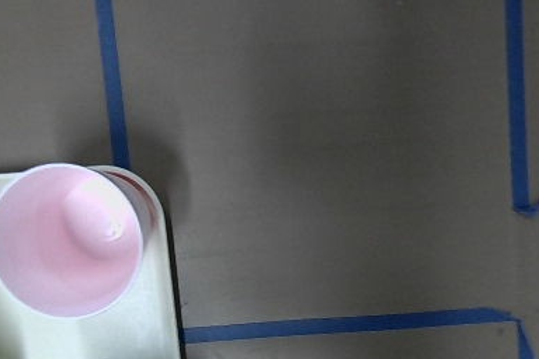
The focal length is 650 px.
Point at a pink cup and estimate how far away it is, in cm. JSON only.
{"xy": [63, 227], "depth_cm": 38.0}
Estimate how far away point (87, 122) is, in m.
0.374
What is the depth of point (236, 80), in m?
0.372
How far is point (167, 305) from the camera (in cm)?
38.8
